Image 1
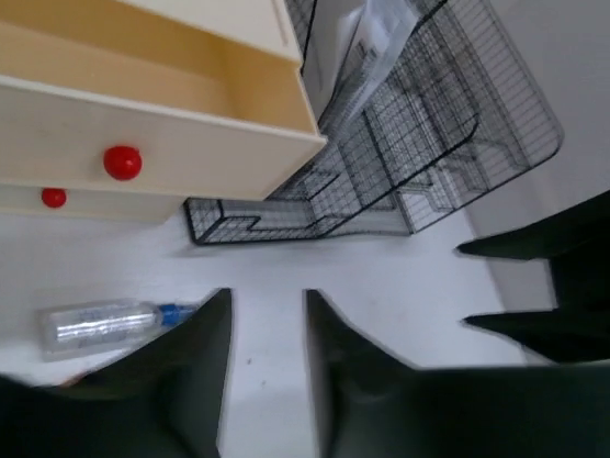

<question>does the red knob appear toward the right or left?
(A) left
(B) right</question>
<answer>A</answer>
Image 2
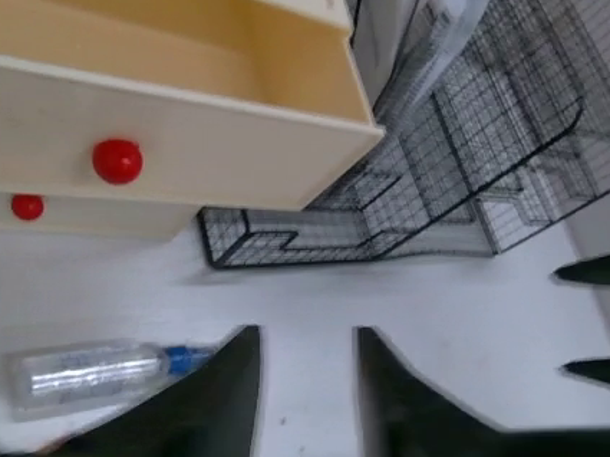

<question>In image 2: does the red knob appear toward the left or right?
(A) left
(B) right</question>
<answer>A</answer>
